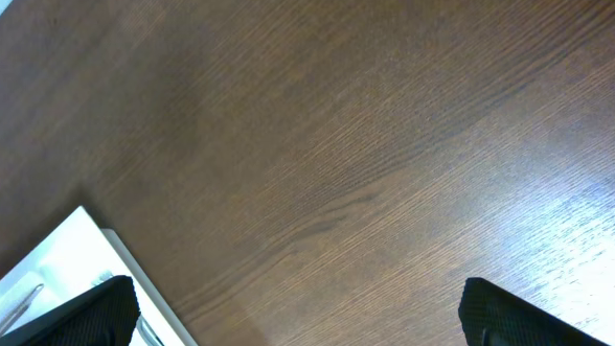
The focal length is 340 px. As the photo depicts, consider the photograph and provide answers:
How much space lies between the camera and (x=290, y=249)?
1.130ft

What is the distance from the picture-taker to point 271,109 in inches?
13.14

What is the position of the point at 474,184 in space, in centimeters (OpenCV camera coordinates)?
(15.0, 1.0, 31.0)

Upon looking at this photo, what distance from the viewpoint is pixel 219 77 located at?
339 mm

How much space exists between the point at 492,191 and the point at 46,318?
1.068 ft

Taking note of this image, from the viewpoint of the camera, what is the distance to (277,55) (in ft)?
1.076

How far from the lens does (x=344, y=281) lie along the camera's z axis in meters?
0.339

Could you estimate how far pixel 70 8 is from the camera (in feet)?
1.179

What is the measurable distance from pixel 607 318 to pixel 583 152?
146mm

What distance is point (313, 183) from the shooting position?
1.096 feet

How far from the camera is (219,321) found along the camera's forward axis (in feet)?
1.200

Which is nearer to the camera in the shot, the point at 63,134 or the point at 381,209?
the point at 381,209

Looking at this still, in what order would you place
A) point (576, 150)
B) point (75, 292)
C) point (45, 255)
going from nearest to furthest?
1. point (576, 150)
2. point (45, 255)
3. point (75, 292)

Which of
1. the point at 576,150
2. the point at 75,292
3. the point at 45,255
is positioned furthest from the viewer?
the point at 75,292

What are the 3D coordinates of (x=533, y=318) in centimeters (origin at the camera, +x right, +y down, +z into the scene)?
(4.6, 2.9, 7.0)

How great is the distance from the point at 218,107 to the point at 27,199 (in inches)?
10.59

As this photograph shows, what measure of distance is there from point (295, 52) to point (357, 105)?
0.256ft

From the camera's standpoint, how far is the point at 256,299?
35.6cm

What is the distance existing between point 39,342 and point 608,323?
406 millimetres

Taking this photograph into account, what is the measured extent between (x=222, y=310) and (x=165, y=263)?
0.265 ft

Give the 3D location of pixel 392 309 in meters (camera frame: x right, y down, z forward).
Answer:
(0.083, 0.133, 0.334)

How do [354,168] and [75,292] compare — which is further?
[75,292]
